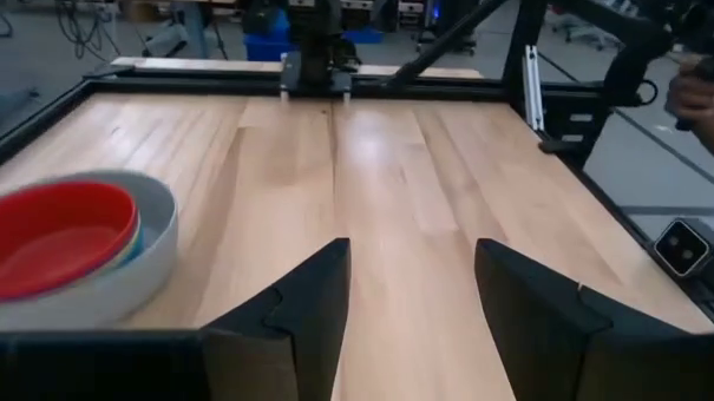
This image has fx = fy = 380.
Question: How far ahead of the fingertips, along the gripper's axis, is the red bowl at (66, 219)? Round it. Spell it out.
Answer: Twenty centimetres.

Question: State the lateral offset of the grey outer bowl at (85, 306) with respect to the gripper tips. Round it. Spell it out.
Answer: Twenty-one centimetres left.

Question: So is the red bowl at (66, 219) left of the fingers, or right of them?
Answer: Left.

